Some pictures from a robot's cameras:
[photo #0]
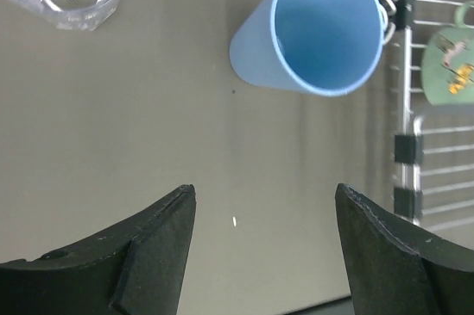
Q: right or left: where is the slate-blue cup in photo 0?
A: right
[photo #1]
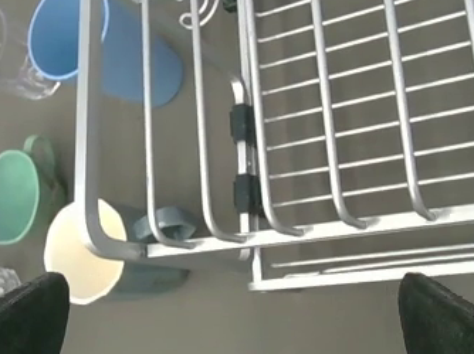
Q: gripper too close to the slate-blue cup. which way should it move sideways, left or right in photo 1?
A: right
